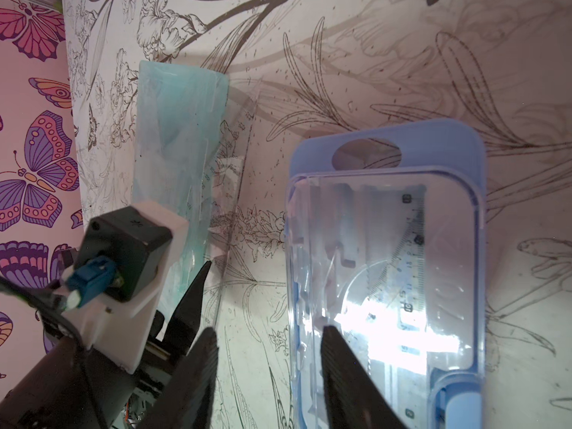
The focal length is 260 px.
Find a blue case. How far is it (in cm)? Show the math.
Position in the image: (384, 231)
Opposite edges: (287, 273), (483, 274)
Apparent span = sqrt((483 - 287)^2 + (274 - 273)^2) = 196 px
True span: about 10.6 cm
Depth = focal length * true span / apparent span = 260 * 10.6 / 196 = 14.1 cm
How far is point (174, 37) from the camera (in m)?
0.282
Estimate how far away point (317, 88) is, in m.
0.171
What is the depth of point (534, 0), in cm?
10.4
